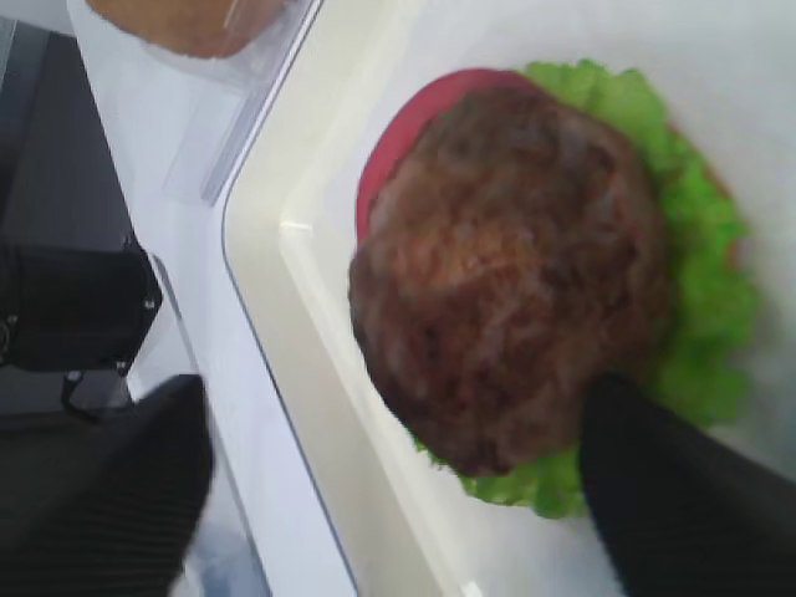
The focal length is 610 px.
Q1. you need to point at the patty at (x=510, y=261) - up or down in your camera picture?
A1. up

Q2. tcp to the patty at (x=510, y=261) along the approach axis, how far
A2. 2.4 centimetres

Q3. Measure the sideways offset of the patty at (x=510, y=261) from the jaws.
A3. right 2.5 centimetres

